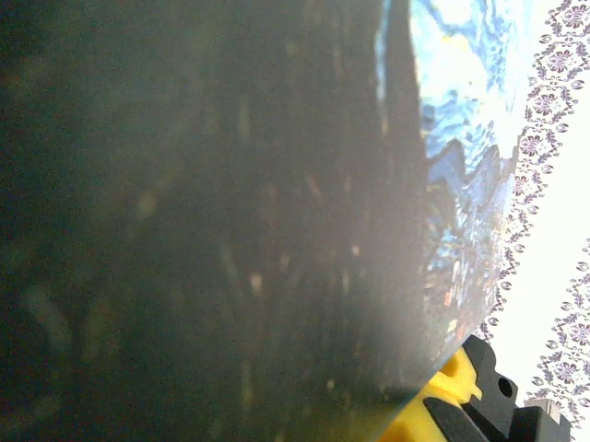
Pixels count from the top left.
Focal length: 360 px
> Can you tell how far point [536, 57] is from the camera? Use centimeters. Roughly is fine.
Roughly 52 cm.
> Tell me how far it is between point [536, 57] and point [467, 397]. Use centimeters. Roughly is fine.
roughly 59 cm
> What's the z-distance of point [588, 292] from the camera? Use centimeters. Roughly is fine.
Depth: 49 cm.
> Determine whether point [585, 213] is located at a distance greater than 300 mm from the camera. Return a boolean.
True
